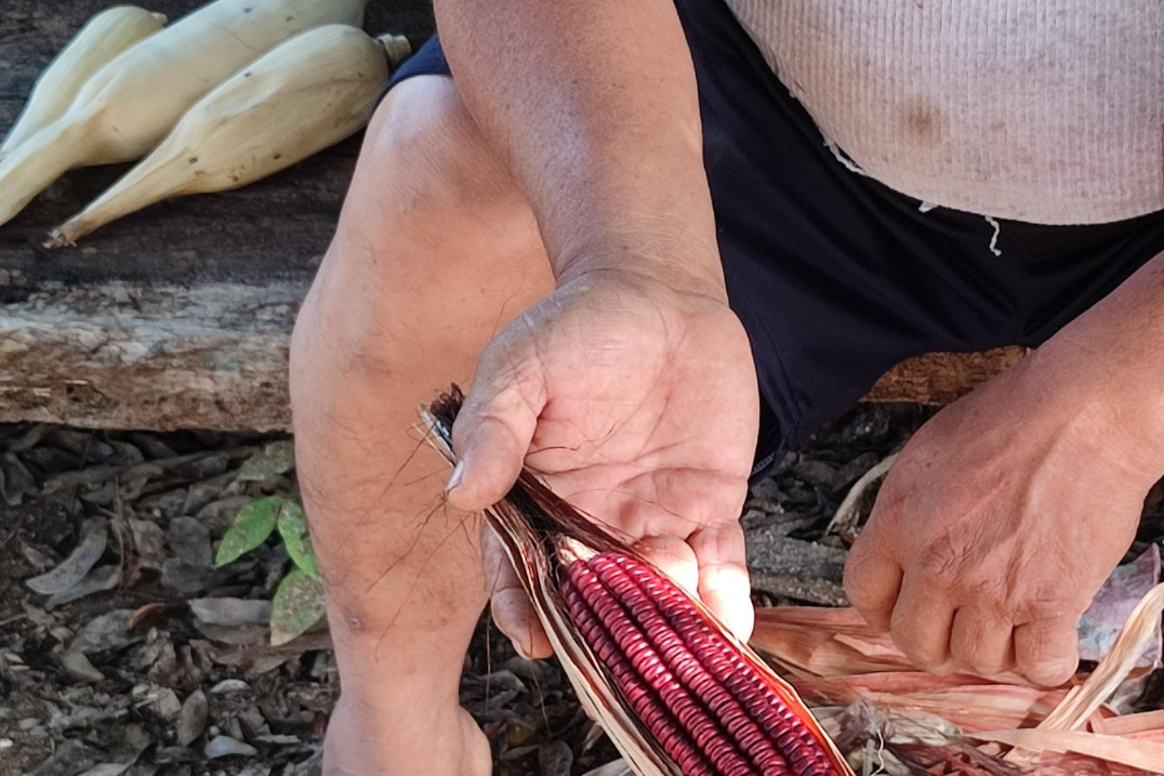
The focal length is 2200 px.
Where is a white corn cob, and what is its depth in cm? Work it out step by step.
Pixel: (259, 123)
Opposite edges: (47, 241), (404, 37)
Span in the image = sqrt((404 - 47)^2 + (241 - 37)^2) = 411 px
True span: about 23.7 cm
Depth = focal length * true span / span in the image = 2200 * 23.7 / 411 = 126.9 cm
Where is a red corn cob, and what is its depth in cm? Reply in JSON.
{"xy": [709, 710], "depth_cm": 82.9}
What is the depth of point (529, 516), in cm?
88.0
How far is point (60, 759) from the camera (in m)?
1.191
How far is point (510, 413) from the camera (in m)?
0.788
